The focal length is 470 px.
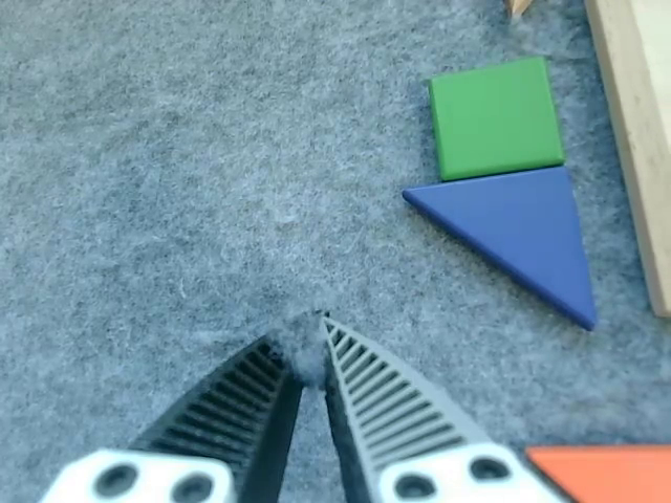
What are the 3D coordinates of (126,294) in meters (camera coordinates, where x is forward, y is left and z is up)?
(0.171, 0.076, -0.015)

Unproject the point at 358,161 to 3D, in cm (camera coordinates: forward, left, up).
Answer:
(15.9, -0.7, 3.0)

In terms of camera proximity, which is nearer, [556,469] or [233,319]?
[556,469]

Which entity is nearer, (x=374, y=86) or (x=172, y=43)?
(x=374, y=86)

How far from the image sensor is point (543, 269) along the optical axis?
129 mm

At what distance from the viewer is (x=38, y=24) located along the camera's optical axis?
0.686ft

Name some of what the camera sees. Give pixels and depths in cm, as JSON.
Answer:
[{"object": "dark blue triangle", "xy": [513, 230], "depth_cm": 13.3}, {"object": "flat green square", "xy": [494, 118], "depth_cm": 14.0}, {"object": "grey felt counter", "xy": [157, 157], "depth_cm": 17.9}]

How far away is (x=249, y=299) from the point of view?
15.9cm

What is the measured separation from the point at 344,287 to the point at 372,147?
48 mm

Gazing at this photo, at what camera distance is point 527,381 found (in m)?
0.133

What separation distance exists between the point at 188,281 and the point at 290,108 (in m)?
0.071

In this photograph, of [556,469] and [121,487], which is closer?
[121,487]

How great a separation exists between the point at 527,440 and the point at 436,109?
0.324 feet

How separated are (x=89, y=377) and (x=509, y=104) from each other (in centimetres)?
16.5

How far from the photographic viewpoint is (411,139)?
0.156 metres

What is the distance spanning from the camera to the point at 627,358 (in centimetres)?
12.8

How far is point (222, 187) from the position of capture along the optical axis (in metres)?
0.170

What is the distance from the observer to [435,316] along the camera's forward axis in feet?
0.468
